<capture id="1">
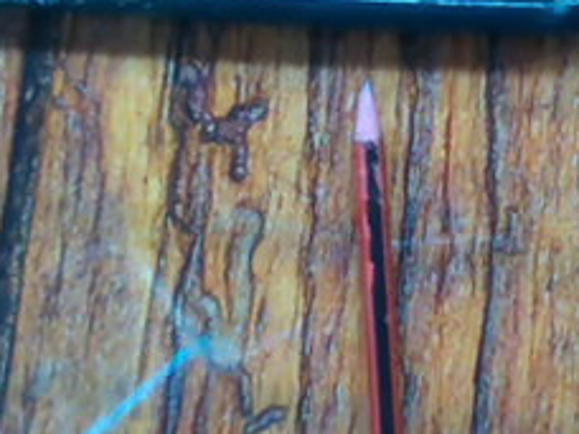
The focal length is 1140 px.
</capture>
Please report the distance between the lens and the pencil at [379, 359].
0.266 m
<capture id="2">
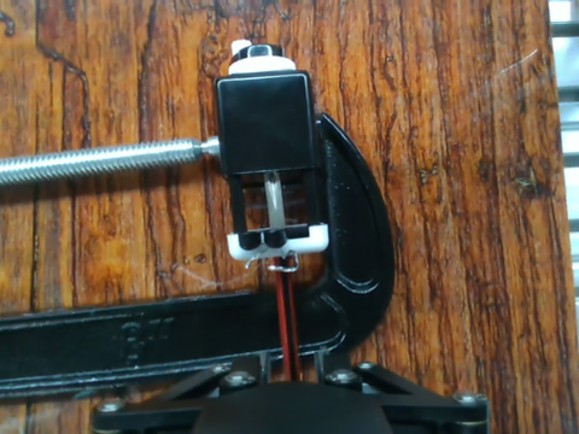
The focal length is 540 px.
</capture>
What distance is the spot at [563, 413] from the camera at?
0.320 m
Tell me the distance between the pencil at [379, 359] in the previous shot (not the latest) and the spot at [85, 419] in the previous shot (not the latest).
0.070 m
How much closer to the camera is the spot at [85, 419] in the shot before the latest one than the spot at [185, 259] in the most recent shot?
0.048 m
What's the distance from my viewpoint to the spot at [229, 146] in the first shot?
0.271 m
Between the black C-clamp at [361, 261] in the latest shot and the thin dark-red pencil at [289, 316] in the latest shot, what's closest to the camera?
the thin dark-red pencil
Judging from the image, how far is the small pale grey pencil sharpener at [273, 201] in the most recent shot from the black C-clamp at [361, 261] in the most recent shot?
0.087 m
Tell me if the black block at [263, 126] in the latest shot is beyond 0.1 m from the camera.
yep
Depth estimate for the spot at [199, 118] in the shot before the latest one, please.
0.271 m
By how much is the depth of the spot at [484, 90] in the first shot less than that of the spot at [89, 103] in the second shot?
0.052 m
